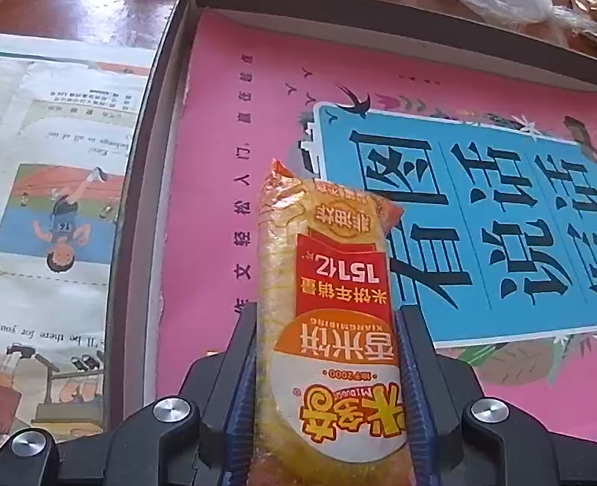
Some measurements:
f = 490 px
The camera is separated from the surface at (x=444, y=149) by 213 mm.
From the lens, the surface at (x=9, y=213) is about 159 mm away.
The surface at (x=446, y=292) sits 169 mm from the camera.
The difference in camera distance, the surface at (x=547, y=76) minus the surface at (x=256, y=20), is 38 mm.
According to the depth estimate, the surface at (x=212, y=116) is 189 mm from the camera.
